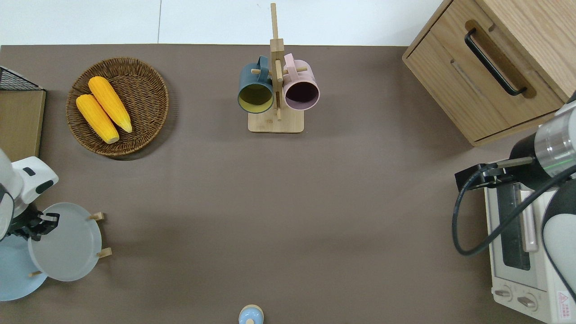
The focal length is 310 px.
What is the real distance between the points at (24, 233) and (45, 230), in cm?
5.7
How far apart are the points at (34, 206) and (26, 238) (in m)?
0.127
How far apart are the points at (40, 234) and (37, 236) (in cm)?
0.7
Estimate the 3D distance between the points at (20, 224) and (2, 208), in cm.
16.2
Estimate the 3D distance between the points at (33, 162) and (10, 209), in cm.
14.3
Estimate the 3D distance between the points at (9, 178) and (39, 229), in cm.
22.5
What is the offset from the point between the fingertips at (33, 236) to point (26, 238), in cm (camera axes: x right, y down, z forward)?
0.3, -0.2, -2.4
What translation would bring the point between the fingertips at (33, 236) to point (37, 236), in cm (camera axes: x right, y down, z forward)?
2.0, -0.4, -1.5
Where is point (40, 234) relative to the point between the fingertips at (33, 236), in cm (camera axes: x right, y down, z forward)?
2.6, -0.8, -1.6
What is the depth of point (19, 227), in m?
0.570
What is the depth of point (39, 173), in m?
0.559
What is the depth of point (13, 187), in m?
0.499
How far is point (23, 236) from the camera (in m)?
0.651
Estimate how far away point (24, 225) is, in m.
0.576
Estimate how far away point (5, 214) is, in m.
0.447
